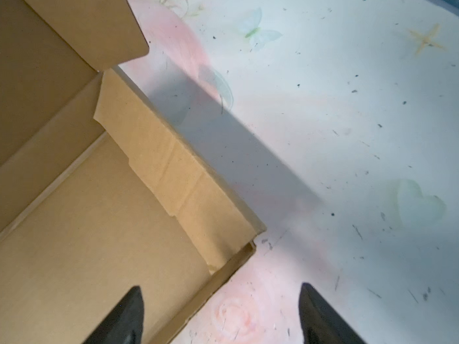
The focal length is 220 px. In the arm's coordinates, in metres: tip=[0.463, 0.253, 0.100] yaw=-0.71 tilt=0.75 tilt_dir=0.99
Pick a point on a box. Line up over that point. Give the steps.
Box: pixel (62, 202)
Where the gripper would land: (228, 266)
Error right in the picture ≈ -0.157 m
Error up in the picture ≈ 0.048 m
Picture right, in the arm's axes = (cos(yaw), sin(yaw)) = (cos(-0.71), sin(-0.71)) = (0.758, -0.652)
Picture up, in the arm's axes = (-sin(yaw), cos(yaw)) = (0.652, 0.758)
Move = error right × picture right + error up × picture up = -0.157 × (0.758, -0.652) + 0.048 × (0.652, 0.758) = (-0.088, 0.139) m
Target = tip + move = (0.463, 0.253) + (-0.088, 0.139) = (0.375, 0.392) m
Distance to move = √((-0.088)² + 0.139²) = 0.165 m
Lined up to begin with (within 0.02 m)? 0.165 ≥ 0.02, so no
